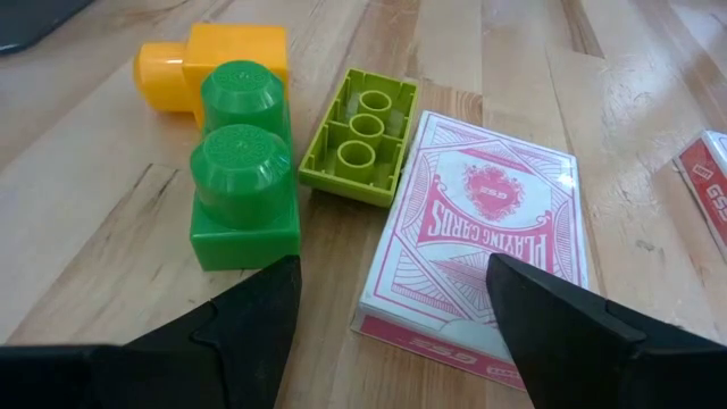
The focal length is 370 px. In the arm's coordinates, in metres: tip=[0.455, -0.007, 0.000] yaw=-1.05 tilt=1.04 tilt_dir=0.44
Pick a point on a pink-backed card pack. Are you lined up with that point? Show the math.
Pink-backed card pack: pixel (483, 245)
Where the gripper would land, going straight down: (399, 271)
Offset right in the picture ≈ 0.025 m
Offset up in the picture ≈ 0.008 m
Picture right, in the arm's axes = (cos(yaw), sin(yaw)) = (cos(-1.05), sin(-1.05)) = (0.498, -0.867)
Picture up, in the arm's axes = (-sin(yaw), cos(yaw)) = (0.867, 0.498)
Move = offset right × picture right + offset up × picture up = 0.025 × (0.498, -0.867) + 0.008 × (0.867, 0.498) = (0.019, -0.018) m
Target = tip + move = (0.455, -0.007) + (0.019, -0.018) = (0.474, -0.025) m
Distance to move = √(0.019² + (-0.018)²) = 0.026 m
Lined up (within 0.02 m)? 0.026 ≥ 0.02, so no
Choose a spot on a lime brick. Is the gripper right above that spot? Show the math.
Lime brick: pixel (360, 134)
Where the gripper would land, going straight down: (399, 271)
Offset right in the picture ≈ -0.013 m
Offset up in the picture ≈ 0.046 m
Picture right, in the arm's axes = (cos(yaw), sin(yaw)) = (cos(-1.05), sin(-1.05)) = (0.498, -0.867)
Picture up, in the arm's axes = (-sin(yaw), cos(yaw)) = (0.867, 0.498)
Move = offset right × picture right + offset up × picture up = -0.013 × (0.498, -0.867) + 0.046 × (0.867, 0.498) = (0.033, 0.034) m
Target = tip + move = (0.455, -0.007) + (0.033, 0.034) = (0.488, 0.027) m
Distance to move = √(0.033² + 0.034²) = 0.047 m
Lined up (within 0.02 m)? 0.047 ≥ 0.02, so no
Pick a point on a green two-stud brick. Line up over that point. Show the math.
Green two-stud brick: pixel (242, 170)
Where the gripper would land, going straight down: (399, 271)
Offset right in the picture ≈ -0.045 m
Offset up in the picture ≈ 0.013 m
Picture right, in the arm's axes = (cos(yaw), sin(yaw)) = (cos(-1.05), sin(-1.05)) = (0.498, -0.867)
Picture up, in the arm's axes = (-sin(yaw), cos(yaw)) = (0.867, 0.498)
Move = offset right × picture right + offset up × picture up = -0.045 × (0.498, -0.867) + 0.013 × (0.867, 0.498) = (-0.011, 0.045) m
Target = tip + move = (0.455, -0.007) + (-0.011, 0.045) = (0.444, 0.038) m
Distance to move = √((-0.011)² + 0.045²) = 0.046 m
Lined up before moving (within 0.02 m)? 0.046 ≥ 0.02, so no
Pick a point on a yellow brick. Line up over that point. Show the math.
Yellow brick: pixel (241, 43)
Where the gripper would land, going straight down: (399, 271)
Offset right in the picture ≈ -0.058 m
Offset up in the picture ≈ 0.076 m
Picture right, in the arm's axes = (cos(yaw), sin(yaw)) = (cos(-1.05), sin(-1.05)) = (0.498, -0.867)
Picture up, in the arm's axes = (-sin(yaw), cos(yaw)) = (0.867, 0.498)
Move = offset right × picture right + offset up × picture up = -0.058 × (0.498, -0.867) + 0.076 × (0.867, 0.498) = (0.037, 0.088) m
Target = tip + move = (0.455, -0.007) + (0.037, 0.088) = (0.492, 0.081) m
Distance to move = √(0.037² + 0.088²) = 0.095 m
Lined up before moving (within 0.02 m)? 0.095 ≥ 0.02, so no
